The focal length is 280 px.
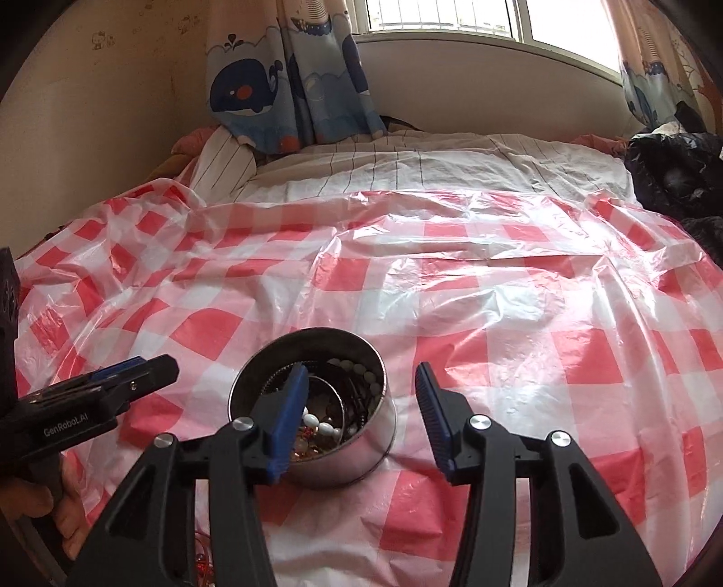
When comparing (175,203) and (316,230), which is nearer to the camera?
(316,230)

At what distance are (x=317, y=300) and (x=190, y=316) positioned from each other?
13.2 centimetres

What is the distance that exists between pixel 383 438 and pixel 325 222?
0.338 m

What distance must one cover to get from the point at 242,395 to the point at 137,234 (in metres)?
0.457

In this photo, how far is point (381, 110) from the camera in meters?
0.781

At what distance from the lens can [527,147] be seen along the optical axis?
1.926 feet

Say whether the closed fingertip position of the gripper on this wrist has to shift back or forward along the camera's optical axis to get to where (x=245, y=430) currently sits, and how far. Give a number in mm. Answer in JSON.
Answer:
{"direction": "back", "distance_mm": 58}

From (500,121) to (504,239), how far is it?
29.66 inches

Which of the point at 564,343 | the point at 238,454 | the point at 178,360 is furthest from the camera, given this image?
the point at 178,360

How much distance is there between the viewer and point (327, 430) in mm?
151

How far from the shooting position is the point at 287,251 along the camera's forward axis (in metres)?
0.339

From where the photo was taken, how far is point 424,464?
0.135m

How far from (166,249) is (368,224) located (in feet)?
1.263

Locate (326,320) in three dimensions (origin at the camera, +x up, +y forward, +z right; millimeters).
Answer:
(-17, 251, -33)

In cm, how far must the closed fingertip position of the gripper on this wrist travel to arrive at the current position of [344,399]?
5.1

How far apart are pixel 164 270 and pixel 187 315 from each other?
0.745 feet

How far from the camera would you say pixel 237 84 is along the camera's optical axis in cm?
61.9

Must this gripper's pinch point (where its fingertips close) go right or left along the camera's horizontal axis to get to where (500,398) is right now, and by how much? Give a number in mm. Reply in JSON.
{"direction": "right", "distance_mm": 85}

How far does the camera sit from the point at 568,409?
0.430 ft

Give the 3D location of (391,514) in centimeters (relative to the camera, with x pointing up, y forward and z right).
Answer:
(-11.1, 11.4, 1.5)

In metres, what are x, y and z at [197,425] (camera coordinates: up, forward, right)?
(-0.092, 0.167, -0.124)

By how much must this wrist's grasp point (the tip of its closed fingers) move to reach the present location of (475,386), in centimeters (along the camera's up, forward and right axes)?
(-1.7, 3.4, 7.1)

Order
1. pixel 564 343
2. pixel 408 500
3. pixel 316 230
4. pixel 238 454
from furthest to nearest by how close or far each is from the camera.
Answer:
pixel 316 230, pixel 564 343, pixel 408 500, pixel 238 454

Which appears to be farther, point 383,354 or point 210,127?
point 210,127

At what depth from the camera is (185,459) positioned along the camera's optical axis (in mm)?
61

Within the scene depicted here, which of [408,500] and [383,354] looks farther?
[383,354]

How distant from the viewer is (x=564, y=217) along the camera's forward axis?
12.52 inches
